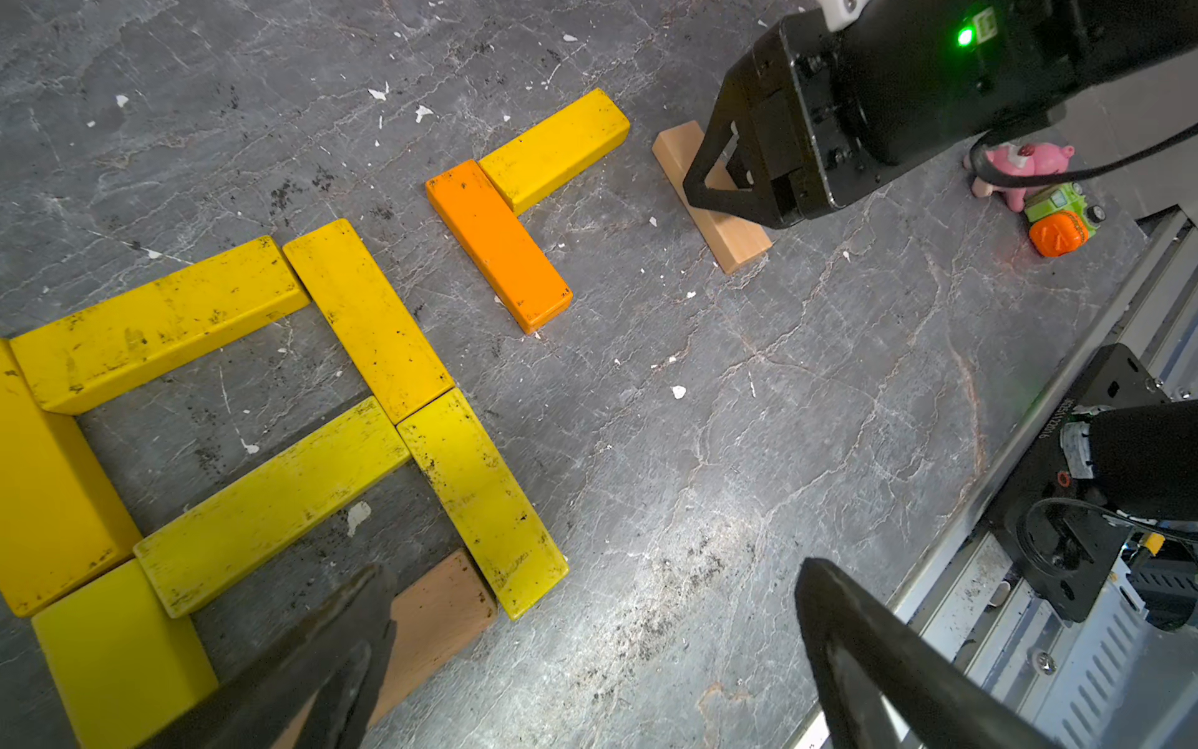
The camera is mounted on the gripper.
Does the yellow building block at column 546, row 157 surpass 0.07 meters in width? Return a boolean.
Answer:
false
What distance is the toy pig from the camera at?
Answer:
Depth: 0.31 meters.
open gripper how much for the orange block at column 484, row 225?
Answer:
Somewhere near 0.03 meters.
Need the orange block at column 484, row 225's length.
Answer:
0.09 meters.
